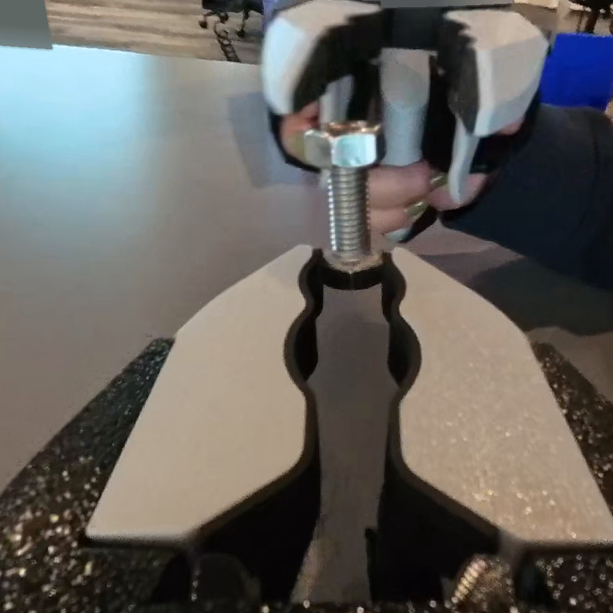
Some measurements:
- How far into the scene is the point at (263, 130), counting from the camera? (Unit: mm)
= 471
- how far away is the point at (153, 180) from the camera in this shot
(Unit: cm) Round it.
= 38
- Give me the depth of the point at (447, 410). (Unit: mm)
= 80
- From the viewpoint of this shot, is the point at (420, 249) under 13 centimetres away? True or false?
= False.
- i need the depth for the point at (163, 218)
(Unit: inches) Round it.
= 13
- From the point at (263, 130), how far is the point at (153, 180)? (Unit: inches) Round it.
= 5
